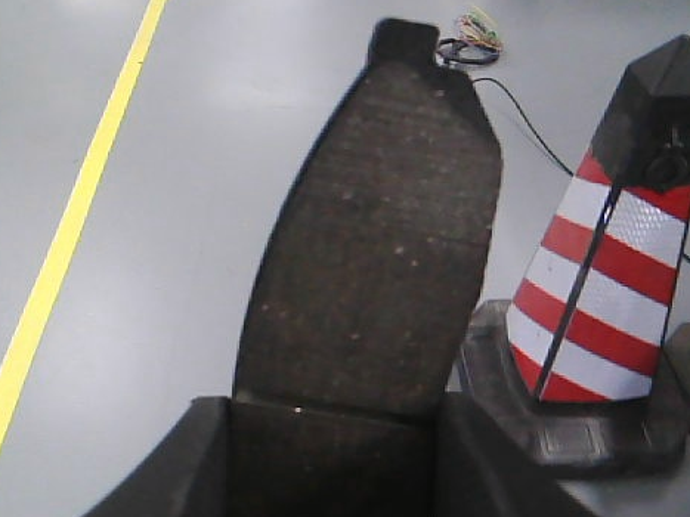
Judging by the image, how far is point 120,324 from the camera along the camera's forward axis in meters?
1.446

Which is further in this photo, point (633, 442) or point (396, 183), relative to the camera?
point (633, 442)

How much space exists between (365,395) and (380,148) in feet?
0.146

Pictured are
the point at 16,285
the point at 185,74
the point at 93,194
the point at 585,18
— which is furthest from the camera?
the point at 585,18

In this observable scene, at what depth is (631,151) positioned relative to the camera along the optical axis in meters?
0.949

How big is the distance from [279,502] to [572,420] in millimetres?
1171

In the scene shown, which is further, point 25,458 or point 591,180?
point 25,458

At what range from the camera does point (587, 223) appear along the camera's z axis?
104.6cm

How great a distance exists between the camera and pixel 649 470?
1196 mm

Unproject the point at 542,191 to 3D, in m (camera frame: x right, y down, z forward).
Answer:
(0.480, -0.163, 1.784)

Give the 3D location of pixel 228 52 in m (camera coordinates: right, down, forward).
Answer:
(-0.366, -0.648, 2.297)

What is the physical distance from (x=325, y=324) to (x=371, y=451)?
0.93 inches

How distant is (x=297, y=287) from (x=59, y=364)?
1361 mm

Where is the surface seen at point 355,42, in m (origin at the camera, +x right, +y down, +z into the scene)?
(0.034, -0.699, 2.367)

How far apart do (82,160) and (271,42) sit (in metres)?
0.798

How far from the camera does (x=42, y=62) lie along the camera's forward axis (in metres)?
2.248

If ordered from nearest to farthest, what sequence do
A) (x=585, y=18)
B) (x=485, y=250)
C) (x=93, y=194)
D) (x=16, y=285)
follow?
(x=485, y=250), (x=16, y=285), (x=93, y=194), (x=585, y=18)

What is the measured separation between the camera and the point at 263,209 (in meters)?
1.719

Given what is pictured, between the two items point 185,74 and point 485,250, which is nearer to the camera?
point 485,250

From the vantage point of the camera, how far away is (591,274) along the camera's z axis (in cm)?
105.1

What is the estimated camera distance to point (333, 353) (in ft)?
0.420

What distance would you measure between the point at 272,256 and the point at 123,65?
227.6cm

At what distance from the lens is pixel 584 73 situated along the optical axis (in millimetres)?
2222
